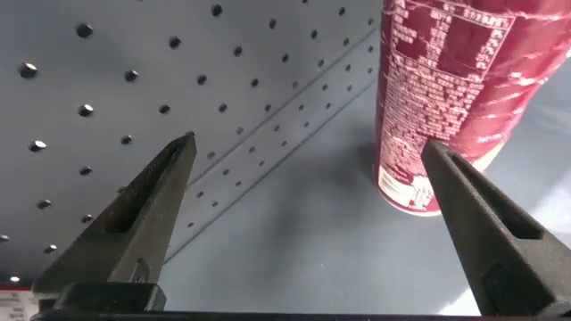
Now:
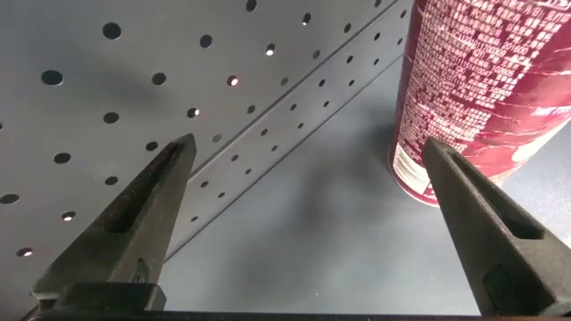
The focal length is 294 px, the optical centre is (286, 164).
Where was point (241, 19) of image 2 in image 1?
[231, 56]
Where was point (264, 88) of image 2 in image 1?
[252, 112]
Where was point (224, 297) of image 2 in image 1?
[217, 298]
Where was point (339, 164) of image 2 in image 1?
[320, 177]
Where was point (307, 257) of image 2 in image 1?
[292, 260]
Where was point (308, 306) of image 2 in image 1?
[293, 303]
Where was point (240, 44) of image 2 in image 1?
[231, 76]
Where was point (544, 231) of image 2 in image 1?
on the gripper
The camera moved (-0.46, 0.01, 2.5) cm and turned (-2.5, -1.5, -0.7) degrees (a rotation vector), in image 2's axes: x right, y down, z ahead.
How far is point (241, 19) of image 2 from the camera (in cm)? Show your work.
Same point in image 1: (231, 56)
Lens distortion: small
With the camera's turn undone = (231, 56) rotated by (2.5, 1.5, 0.7) degrees = (239, 41)
Disparity in y = 41 − 19 = 22 px
Pixels from centre = 41 − 164 = -123 px
Depth = (focal length × move down − pixels from centre × move ahead) / disparity = (294 × 0.01 − (-123) × 2.5) / 22 = (2.94 − (-307.5)) / 22 = 310.44 / 22 = 14.1 cm
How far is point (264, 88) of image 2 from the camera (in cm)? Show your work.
Same point in image 1: (252, 112)
Lens distortion: small
With the camera's turn undone = (252, 112) rotated by (2.5, 1.5, 0.7) degrees = (260, 98)
Disparity in y = 98 − 88 = 10 px
Pixels from centre = 98 − 164 = -66 px
Depth = (focal length × move down − pixels from centre × move ahead) / disparity = (294 × 0.01 − (-66) × 2.5) / 10 = (2.94 − (-165)) / 10 = 167.94 / 10 = 16.8 cm
